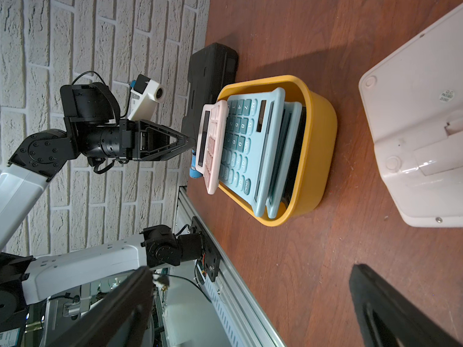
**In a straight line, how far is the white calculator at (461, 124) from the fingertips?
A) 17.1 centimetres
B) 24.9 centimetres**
A) 17.1 centimetres

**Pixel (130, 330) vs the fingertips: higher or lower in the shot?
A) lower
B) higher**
A) lower

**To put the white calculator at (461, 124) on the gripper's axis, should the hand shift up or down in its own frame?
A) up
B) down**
A) up

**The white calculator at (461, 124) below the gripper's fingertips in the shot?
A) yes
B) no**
B) no

